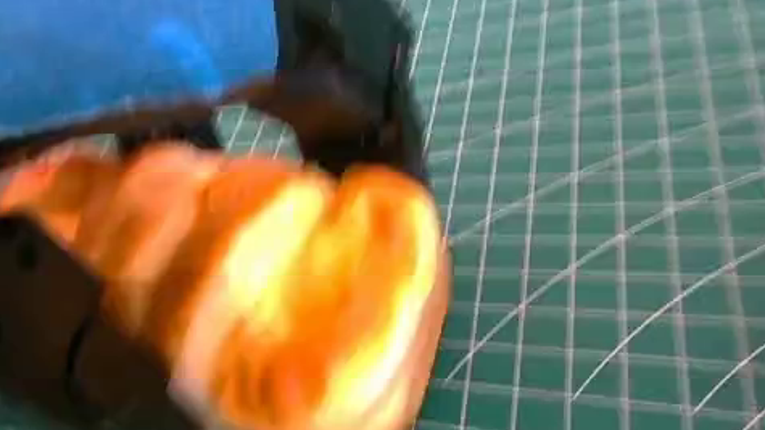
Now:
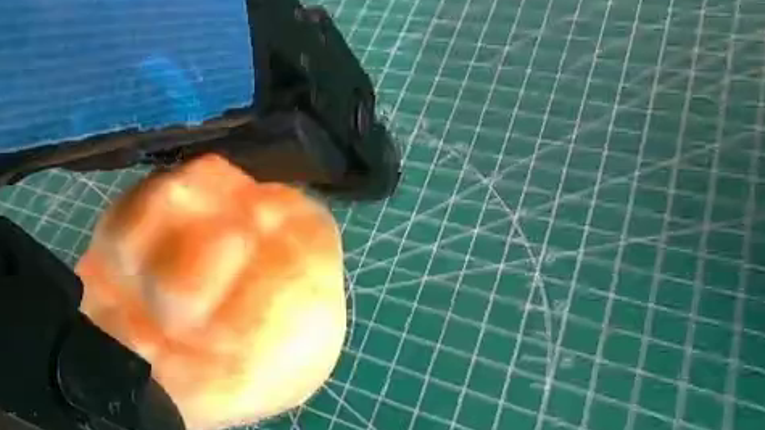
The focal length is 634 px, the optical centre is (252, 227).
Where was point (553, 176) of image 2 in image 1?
out of view
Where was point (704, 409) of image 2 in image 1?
out of view
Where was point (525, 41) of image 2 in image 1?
[500, 328]
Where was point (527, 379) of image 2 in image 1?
out of view
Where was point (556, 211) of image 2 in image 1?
out of view
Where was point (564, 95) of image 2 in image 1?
out of view
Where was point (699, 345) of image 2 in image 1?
out of view
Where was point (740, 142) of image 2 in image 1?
out of view
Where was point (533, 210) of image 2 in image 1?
out of view
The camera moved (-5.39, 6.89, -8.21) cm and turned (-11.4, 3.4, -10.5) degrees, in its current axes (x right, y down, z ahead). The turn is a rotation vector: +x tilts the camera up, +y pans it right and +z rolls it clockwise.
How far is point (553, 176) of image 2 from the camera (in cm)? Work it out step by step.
In image 1: out of view, so can't triangulate
Depth by eye ≈ 19.1 cm
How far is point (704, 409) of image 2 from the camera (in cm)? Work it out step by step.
In image 1: out of view, so can't triangulate
Depth by eye ≈ 14.9 cm
